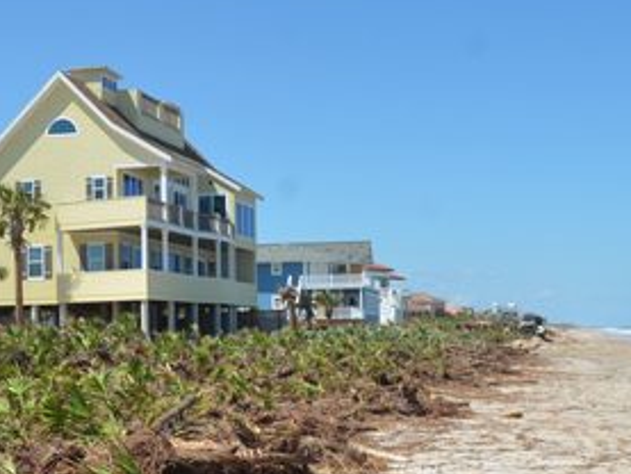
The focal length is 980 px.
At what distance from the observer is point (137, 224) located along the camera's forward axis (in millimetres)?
37179

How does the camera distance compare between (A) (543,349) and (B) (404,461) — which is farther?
(A) (543,349)

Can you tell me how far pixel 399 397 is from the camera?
15.7 meters

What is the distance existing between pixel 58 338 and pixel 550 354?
34855 mm

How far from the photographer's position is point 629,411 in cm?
1748

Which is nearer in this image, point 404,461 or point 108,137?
point 404,461

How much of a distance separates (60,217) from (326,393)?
26.8 metres

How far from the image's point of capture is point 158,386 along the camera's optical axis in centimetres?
1023

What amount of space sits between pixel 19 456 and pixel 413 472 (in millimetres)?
4599

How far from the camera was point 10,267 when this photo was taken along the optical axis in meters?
39.7

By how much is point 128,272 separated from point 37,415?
99.8 ft

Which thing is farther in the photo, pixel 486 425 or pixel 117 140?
pixel 117 140

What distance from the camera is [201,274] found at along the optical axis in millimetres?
45360

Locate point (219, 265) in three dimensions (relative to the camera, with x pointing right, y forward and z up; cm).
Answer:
(-437, 4536, -135)

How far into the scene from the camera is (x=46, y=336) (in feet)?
56.9

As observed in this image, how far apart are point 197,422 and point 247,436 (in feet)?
1.78

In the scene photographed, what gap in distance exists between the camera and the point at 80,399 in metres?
7.22

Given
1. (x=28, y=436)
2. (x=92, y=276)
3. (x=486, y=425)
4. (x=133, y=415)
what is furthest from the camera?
(x=92, y=276)

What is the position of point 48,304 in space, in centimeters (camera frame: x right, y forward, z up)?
(-1047, 3918, -269)

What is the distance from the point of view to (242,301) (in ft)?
152

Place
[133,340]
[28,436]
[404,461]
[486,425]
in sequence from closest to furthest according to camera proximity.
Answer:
1. [28,436]
2. [404,461]
3. [486,425]
4. [133,340]

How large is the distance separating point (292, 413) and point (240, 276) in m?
38.7

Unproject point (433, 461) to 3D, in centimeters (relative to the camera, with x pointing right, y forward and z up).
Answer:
(127, 1035, -241)
